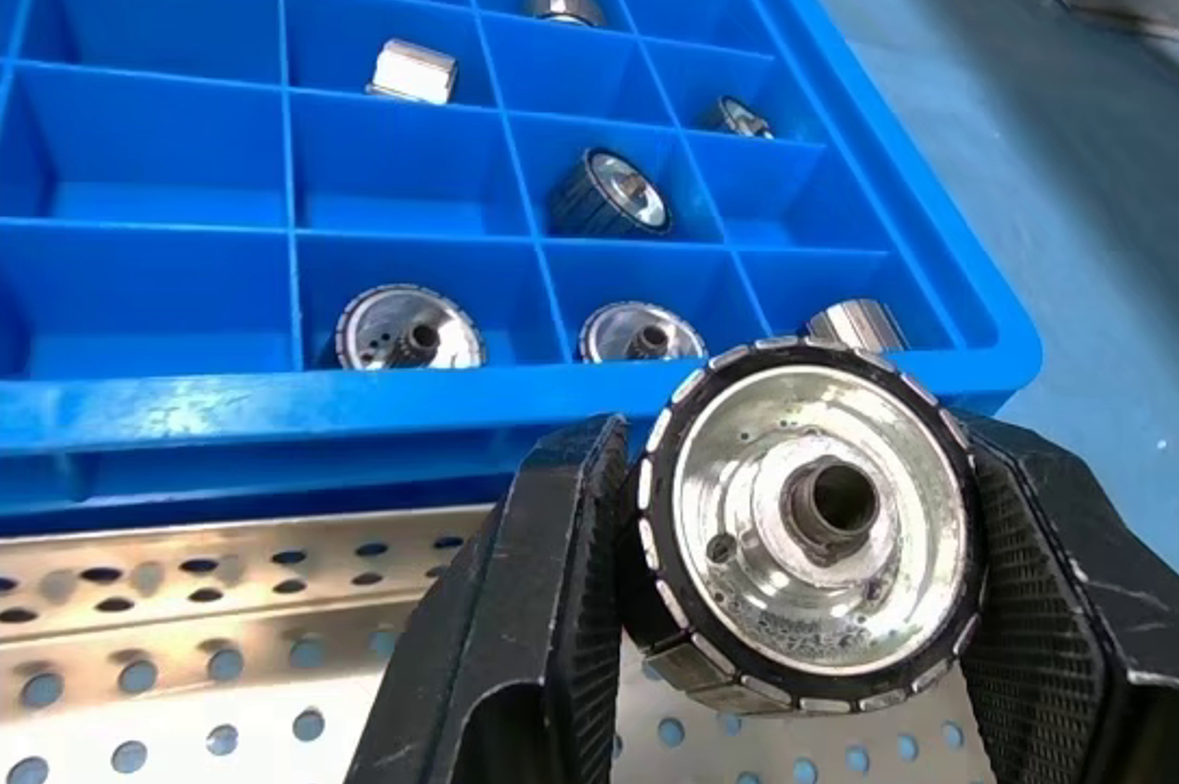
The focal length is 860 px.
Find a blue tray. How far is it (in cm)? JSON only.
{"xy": [204, 187], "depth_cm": 22.3}
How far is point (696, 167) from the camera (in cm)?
25.5
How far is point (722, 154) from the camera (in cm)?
27.3
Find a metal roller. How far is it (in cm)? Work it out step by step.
Pixel: (802, 551)
Opposite edges: (800, 341), (800, 709)
Span in the image = 709 - 341 = 368 px
Actual span: about 3.5 cm
Distance = focal length * actual span / span in the image = 860 * 3.5 / 368 = 8.2 cm
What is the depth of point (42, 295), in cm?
17.7
